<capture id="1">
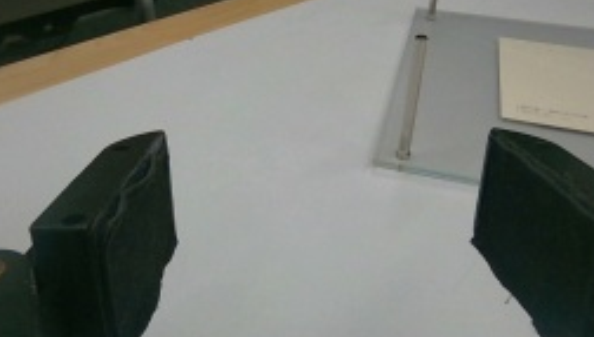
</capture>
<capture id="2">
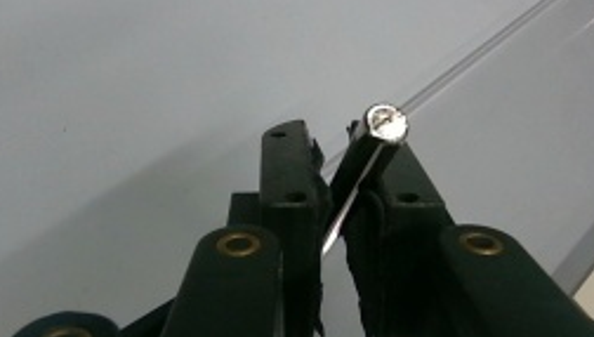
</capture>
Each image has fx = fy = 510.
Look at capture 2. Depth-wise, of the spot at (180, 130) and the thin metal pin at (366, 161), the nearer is the thin metal pin at (366, 161).
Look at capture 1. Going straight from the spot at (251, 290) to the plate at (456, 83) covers 22.8 cm.
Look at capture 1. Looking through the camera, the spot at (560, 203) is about 8.3 cm away.
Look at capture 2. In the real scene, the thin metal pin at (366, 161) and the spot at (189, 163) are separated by 6.5 cm, point to point.
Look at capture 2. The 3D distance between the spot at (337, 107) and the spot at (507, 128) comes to 6.8 cm.
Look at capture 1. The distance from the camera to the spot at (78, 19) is 213.0 cm.
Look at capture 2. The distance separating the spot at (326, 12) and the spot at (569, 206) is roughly 11.2 cm.
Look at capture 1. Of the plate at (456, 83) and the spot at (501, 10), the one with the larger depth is the spot at (501, 10).
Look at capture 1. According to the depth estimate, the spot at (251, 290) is 21.1 cm from the camera.
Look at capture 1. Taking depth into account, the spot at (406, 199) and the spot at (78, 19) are 219.3 cm apart.
